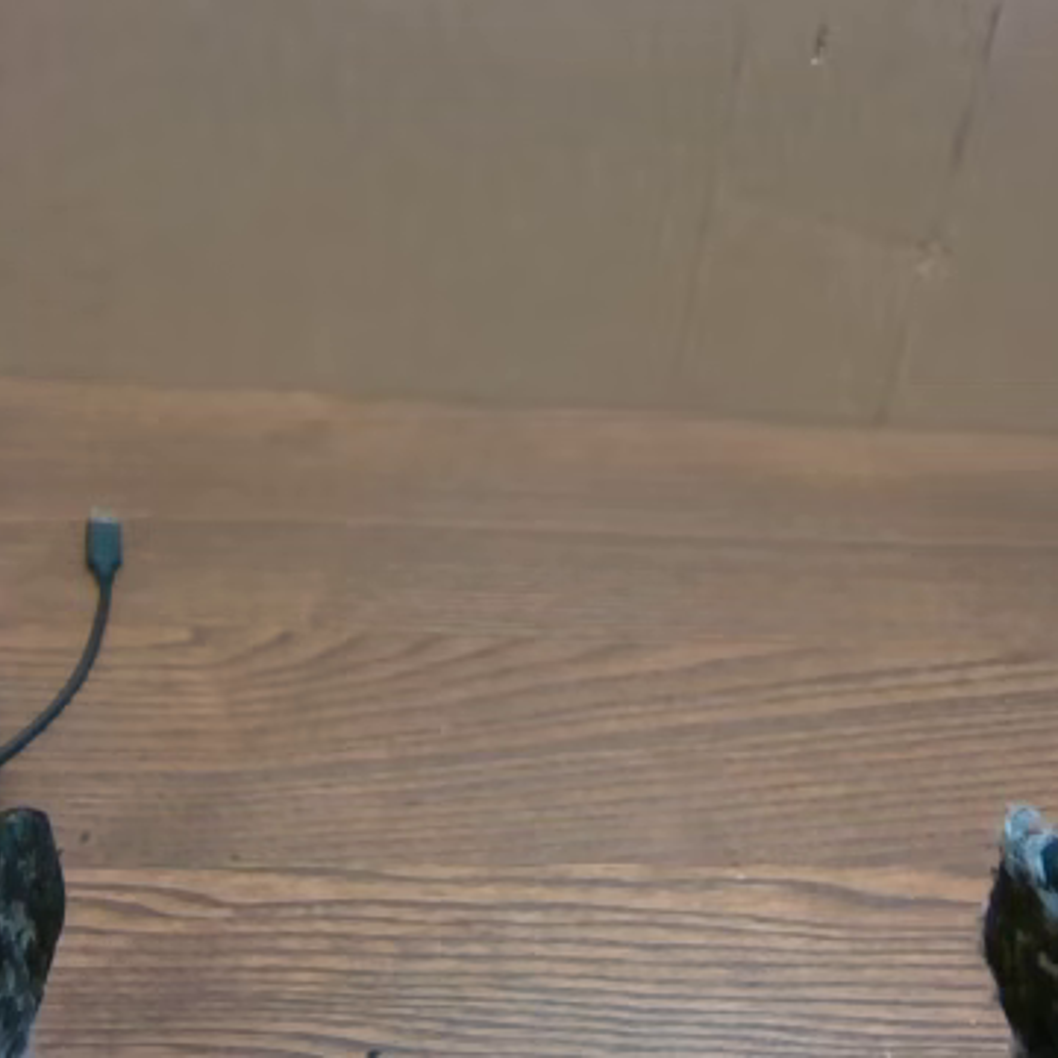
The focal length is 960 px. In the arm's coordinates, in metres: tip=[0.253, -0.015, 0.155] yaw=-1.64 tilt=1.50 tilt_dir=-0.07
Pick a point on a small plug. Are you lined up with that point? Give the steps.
Small plug: at (101, 530)
Going straight down, the gripper lands: below the image
Error right in the image ~ -0.178 m
Error up in the image ~ 0.295 m
Image right, in the arm's axes = (cos(yaw), sin(yaw)) = (cos(-1.64), sin(-1.64)) = (-0.069, -0.998)
Image up, in the arm's axes = (-sin(yaw), cos(yaw)) = (0.998, -0.069)
Move = error right * image right + error up * image up = -0.178 * (-0.069, -0.998) + 0.295 * (0.998, -0.069) = (0.307, 0.157) m
New position = tip + move = (0.253, -0.015) + (0.307, 0.157) = (0.560, 0.142) m
Distance to move = sqrt(0.307**2 + 0.157**2) = 0.345 m
Lined up (within 0.02 m)? 0.345 >= 0.02, so no
